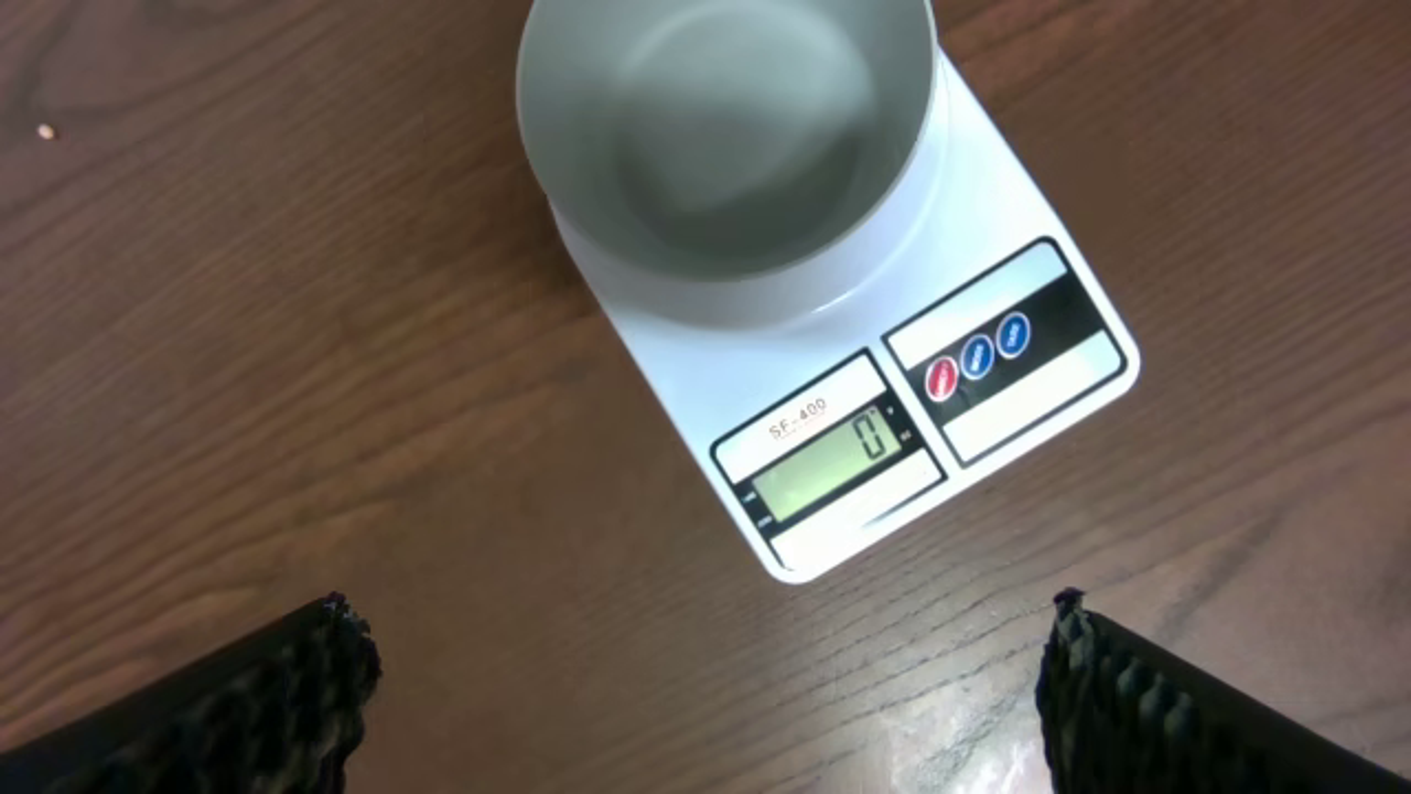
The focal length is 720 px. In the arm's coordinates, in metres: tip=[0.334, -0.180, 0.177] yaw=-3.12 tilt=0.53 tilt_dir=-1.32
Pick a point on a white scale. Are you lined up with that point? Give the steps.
White scale: at (865, 373)
Spot straight below the gripper: (769, 520)
Gap right in the image ≈ 0.033 m
Gap up in the image ≈ 0.052 m
Image right, in the arm's axes = (cos(yaw), sin(yaw)) = (cos(-3.12), sin(-3.12)) = (-1.000, -0.022)
Image up, in the arm's axes = (-sin(yaw), cos(yaw)) = (0.022, -1.000)
Move = gap right × image right + gap up × image up = 0.033 × (-1.000, -0.022) + 0.052 × (0.022, -1.000) = (-0.032, -0.053) m
Goal = tip + move = (0.334, -0.180) + (-0.032, -0.053) = (0.302, -0.233) m
Distance to move = √((-0.032)² + (-0.053)²) = 0.062 m
Lined up (within 0.02 m)? 0.062 ≥ 0.02, so no
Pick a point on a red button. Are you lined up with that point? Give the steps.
Red button: at (942, 373)
Spot straight below the gripper: (769, 520)
Gap right in the image ≈ 0.060 m
Gap up in the image ≈ 0.053 m
Image right, in the arm's axes = (cos(yaw), sin(yaw)) = (cos(-3.12), sin(-3.12)) = (-1.000, -0.022)
Image up, in the arm's axes = (-sin(yaw), cos(yaw)) = (0.022, -1.000)
Move = gap right × image right + gap up × image up = 0.060 × (-1.000, -0.022) + 0.053 × (0.022, -1.000) = (-0.059, -0.054) m
Goal = tip + move = (0.334, -0.180) + (-0.059, -0.054) = (0.275, -0.234) m
Distance to move = √((-0.059)² + (-0.054)²) = 0.080 m
Lined up (within 0.02 m)? 0.080 ≥ 0.02, so no
